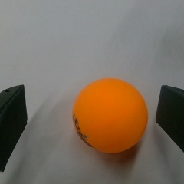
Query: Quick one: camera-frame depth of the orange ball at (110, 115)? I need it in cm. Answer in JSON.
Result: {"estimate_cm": 7.5}
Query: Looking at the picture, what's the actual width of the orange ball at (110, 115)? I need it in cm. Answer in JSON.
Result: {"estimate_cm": 3.6}
